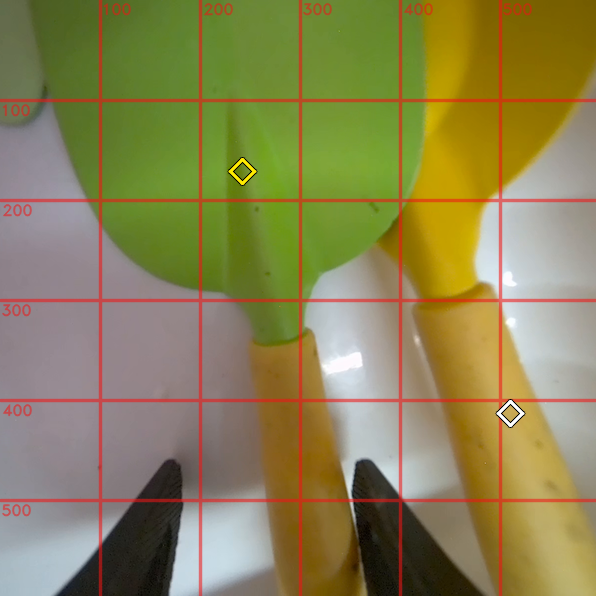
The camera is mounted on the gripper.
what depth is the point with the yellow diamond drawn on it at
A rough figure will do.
7 centimeters
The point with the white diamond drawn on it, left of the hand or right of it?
Right
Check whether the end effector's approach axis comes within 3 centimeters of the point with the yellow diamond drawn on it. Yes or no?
No
